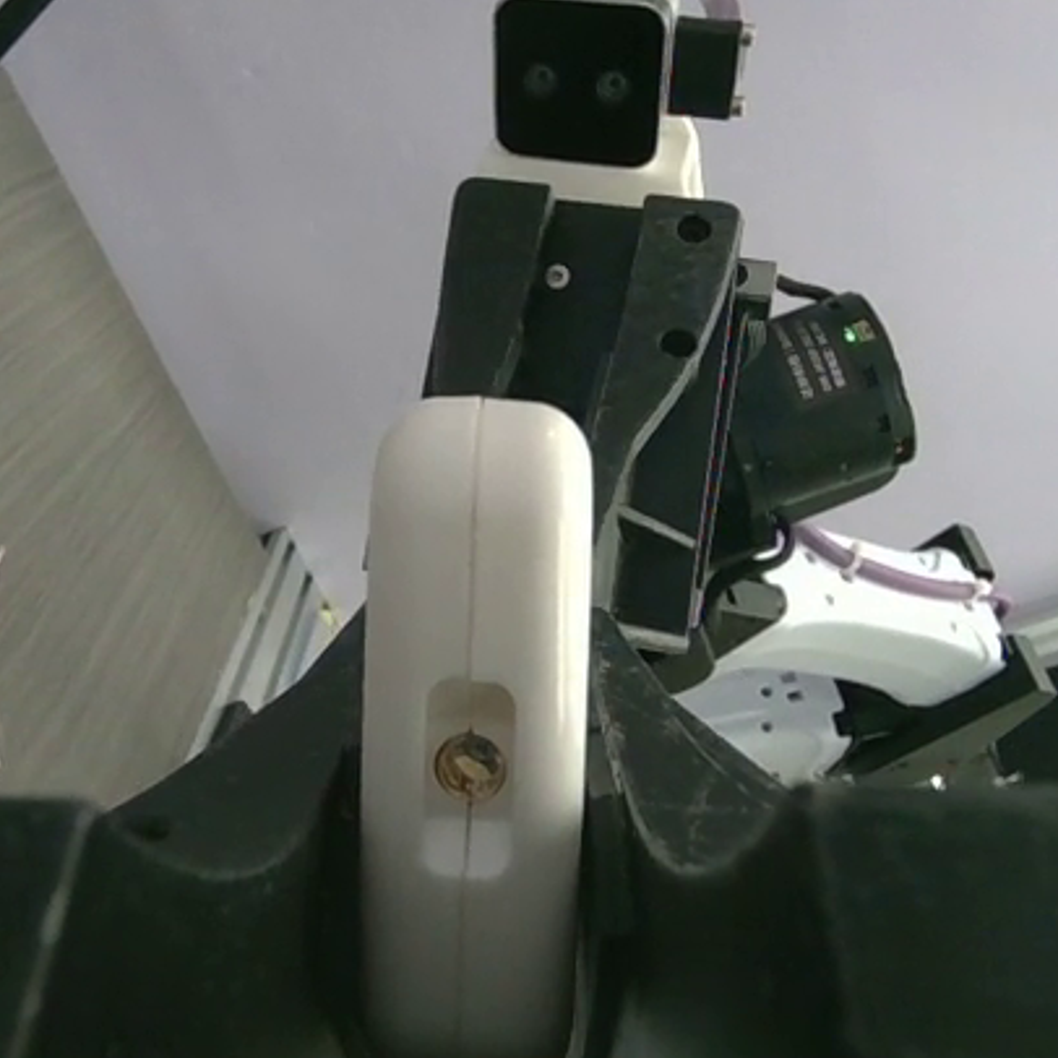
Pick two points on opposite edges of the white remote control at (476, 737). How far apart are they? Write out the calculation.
True size ~ 1.6 cm
Opposite edges: (364, 734), (583, 741)
Apparent size = sqrt((583 - 364)**2 + (741 - 734)**2) = 219 px
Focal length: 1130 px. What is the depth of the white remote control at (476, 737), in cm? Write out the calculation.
Depth = focal length * true size / apparent size = 1130 * 1.6 / 219 = 8.3 cm
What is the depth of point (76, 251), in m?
0.697
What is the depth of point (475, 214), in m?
0.259
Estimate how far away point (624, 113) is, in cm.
27.7
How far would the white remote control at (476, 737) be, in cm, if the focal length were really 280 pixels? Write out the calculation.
Depth = focal length * true size / apparent size = 280 * 1.6 / 219 = 2.0 cm
